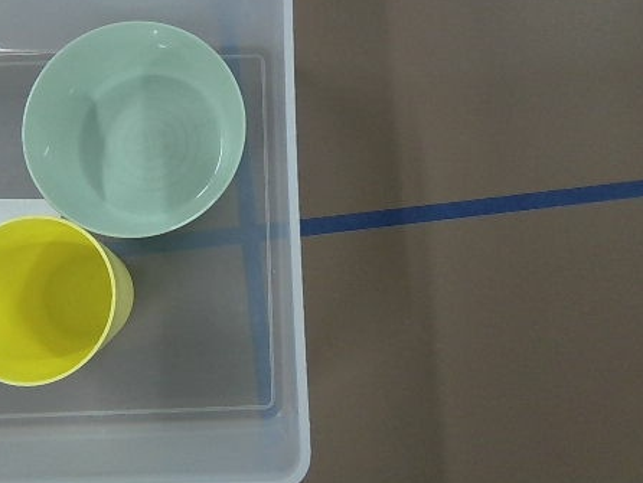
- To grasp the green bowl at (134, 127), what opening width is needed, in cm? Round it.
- Maybe 12 cm.
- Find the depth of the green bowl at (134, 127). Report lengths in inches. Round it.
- 16 in, roughly.
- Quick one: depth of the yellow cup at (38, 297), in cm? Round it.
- Approximately 38 cm.
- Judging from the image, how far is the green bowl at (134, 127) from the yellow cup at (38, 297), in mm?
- 112 mm
